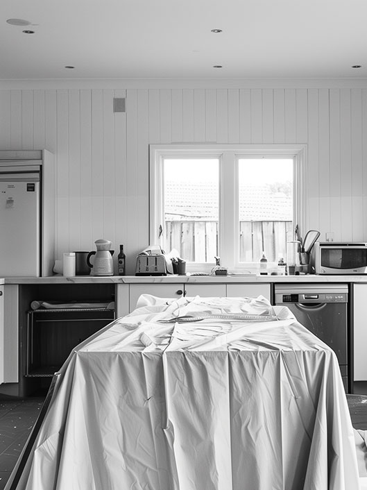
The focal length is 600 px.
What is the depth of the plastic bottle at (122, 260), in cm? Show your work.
Edge pixels: (121, 244), (121, 276)
True span ≈ 28.9 cm
Apparent span = 276 − 244 = 32 px
Distance = focal length × true span / apparent span = 600 × 28.9 / 32 = 541.9 cm
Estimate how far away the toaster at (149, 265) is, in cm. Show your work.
Edge pixels: (135, 263), (166, 263)
True span ≈ 26.9 cm
Apparent span = 166 − 135 = 31 px
Distance = focal length × true span / apparent span = 600 × 26.9 / 31 = 520.6 cm
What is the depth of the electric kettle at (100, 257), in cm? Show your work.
Edge pixels: (100, 239), (100, 276)
True span ≈ 32.7 cm
Apparent span = 276 − 239 = 37 px
Distance = focal length × true span / apparent span = 600 × 32.7 / 37 = 530.3 cm
